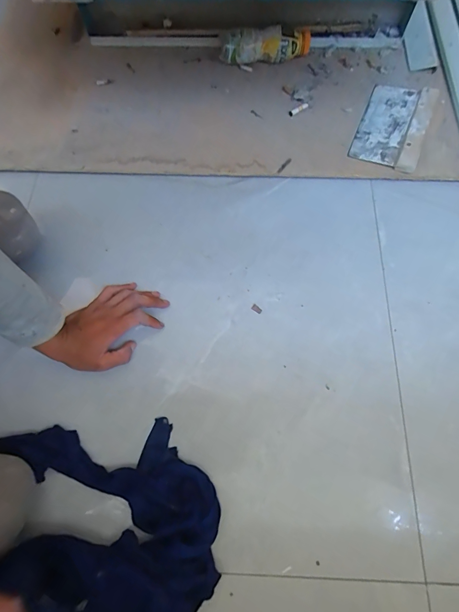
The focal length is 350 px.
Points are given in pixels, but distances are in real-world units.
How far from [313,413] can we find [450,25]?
936 millimetres

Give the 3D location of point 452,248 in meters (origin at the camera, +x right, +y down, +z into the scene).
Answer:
(0.363, -0.093, 0.562)

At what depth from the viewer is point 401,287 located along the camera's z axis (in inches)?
21.71

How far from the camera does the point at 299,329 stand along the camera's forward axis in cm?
52.5

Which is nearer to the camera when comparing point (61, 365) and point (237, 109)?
point (61, 365)

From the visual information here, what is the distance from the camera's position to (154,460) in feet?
1.47

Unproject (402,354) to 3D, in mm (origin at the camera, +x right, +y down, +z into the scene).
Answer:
(256, 71, 512)

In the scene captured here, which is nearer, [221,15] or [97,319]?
[97,319]

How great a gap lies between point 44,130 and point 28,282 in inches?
16.12

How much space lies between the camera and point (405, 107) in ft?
2.15

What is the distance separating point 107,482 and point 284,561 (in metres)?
0.24

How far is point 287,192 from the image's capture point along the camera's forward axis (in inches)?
24.22

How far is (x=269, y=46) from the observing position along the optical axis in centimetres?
69.6

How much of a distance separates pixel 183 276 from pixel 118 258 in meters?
0.12

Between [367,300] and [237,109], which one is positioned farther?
[237,109]

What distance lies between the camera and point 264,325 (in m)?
0.53

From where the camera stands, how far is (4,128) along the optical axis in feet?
2.16

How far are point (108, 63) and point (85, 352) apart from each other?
0.63m

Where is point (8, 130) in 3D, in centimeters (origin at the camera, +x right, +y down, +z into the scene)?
(-42.0, -33.5, 65.8)

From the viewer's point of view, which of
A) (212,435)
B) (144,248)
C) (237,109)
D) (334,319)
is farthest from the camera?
(237,109)

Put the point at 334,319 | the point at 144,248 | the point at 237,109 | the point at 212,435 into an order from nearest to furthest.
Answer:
the point at 212,435
the point at 334,319
the point at 144,248
the point at 237,109

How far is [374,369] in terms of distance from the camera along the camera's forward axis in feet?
1.64

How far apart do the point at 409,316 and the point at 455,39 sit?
673 millimetres
